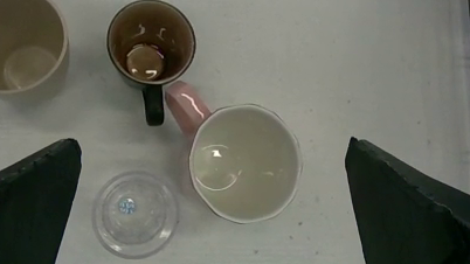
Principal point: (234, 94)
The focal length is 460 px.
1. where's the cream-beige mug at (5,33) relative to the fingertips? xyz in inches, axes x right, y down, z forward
(-6.9, -2.9, 8.5)
